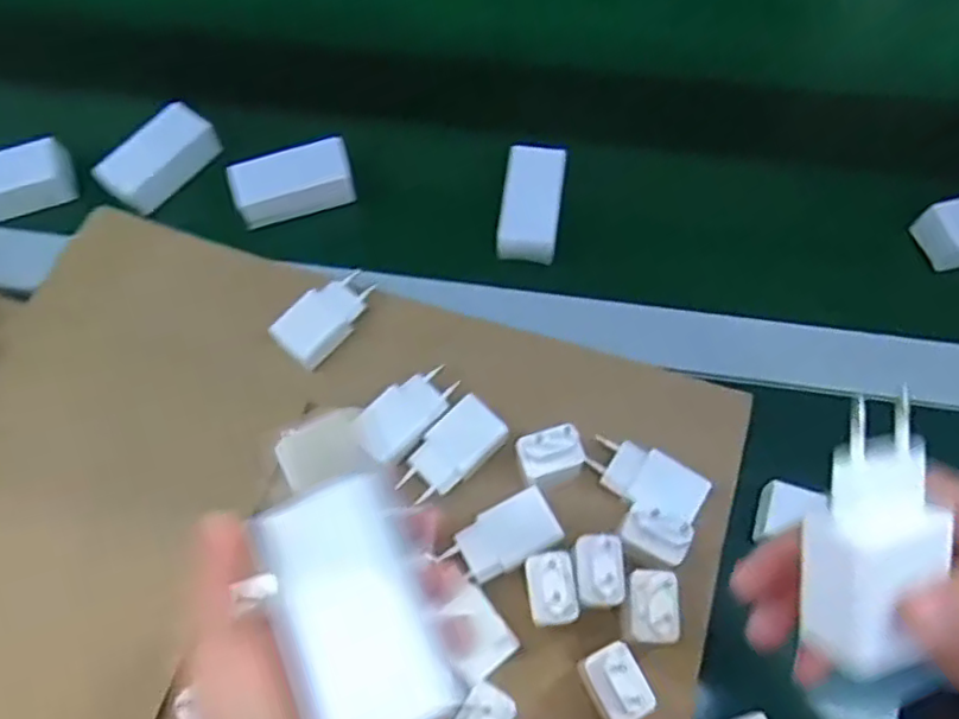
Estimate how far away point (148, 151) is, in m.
0.607
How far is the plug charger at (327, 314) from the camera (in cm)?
54.5
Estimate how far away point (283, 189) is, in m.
0.600
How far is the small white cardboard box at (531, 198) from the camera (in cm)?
59.8
